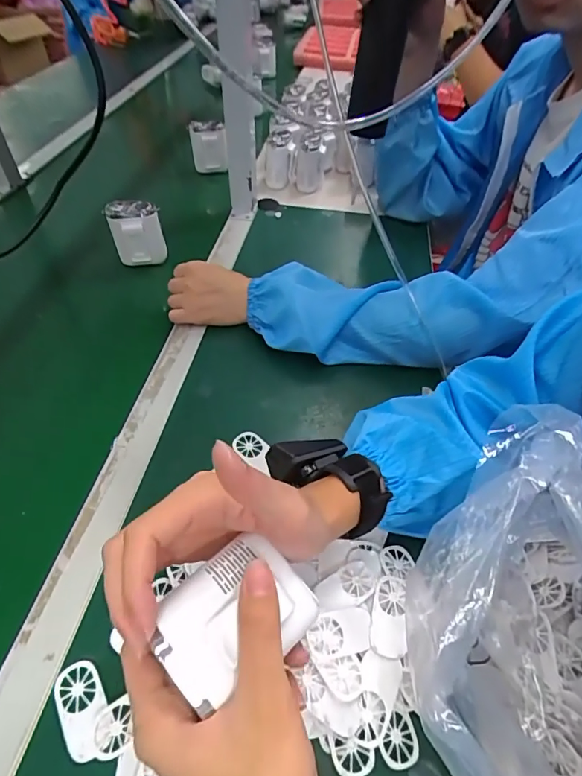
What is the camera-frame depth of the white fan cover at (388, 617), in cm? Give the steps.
Edges: (386, 576), (388, 658)
Actual size across the view ≈ 6.2 cm
Apparent size = √((388 − 386)² + (658 − 576)²) = 82 px
Focal length ≈ 440 px
Distance = focal length × actual size ÷ apparent size = 440 × 6.2 ÷ 82 = 33.3 cm
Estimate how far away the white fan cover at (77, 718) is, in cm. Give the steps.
Edges: (70, 665), (94, 758)
Actual size across the view ≈ 6.6 cm
Apparent size = √((94 − 70)² + (758 − 665)²) = 96 px
Distance = focal length × actual size ÷ apparent size = 440 × 6.6 ÷ 96 = 30.2 cm
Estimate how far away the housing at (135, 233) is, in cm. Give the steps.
Edges: (134, 200), (134, 266)
Actual size across the view ≈ 9.6 cm
Apparent size = 266 − 200 = 66 px
Distance = focal length × actual size ÷ apparent size = 440 × 9.6 ÷ 66 = 64.0 cm
